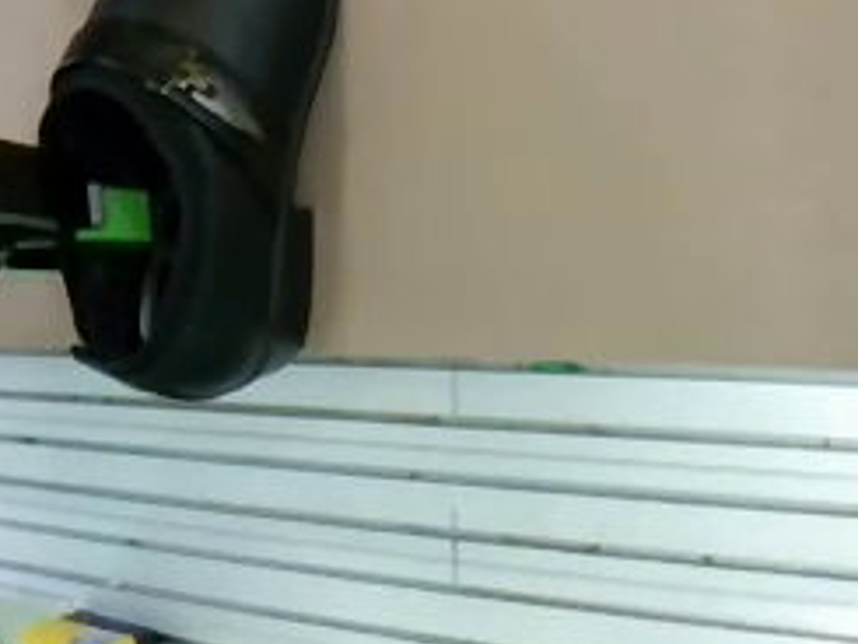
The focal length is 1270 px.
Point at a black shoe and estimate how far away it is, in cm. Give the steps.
Position in the image: (197, 57)
Opposite edges: (63, 61), (318, 84)
Apparent size = sqrt((318 - 63)^2 + (84 - 61)^2) = 256 px
Real size ≈ 10.0 cm
Depth = focal length * real size / apparent size = 1270 * 10.0 / 256 = 49.6 cm
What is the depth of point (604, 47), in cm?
44.6
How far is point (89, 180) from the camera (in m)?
0.477
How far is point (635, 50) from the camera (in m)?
0.440
